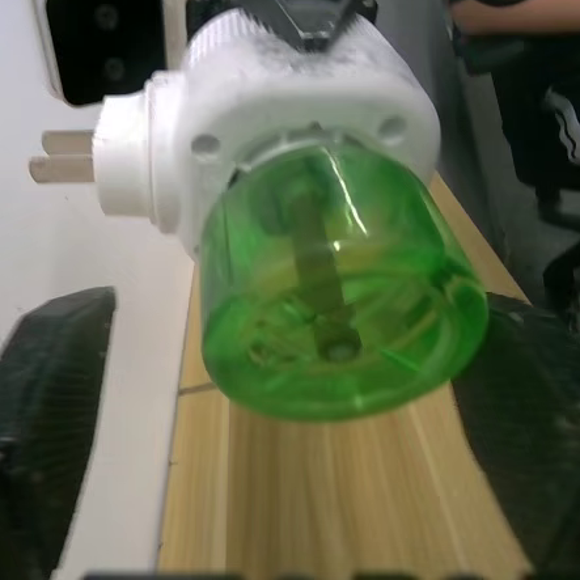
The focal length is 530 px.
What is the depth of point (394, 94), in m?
0.093
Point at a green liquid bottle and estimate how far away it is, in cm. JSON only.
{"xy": [371, 279], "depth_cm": 7.5}
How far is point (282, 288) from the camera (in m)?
0.079
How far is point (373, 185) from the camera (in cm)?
8.3
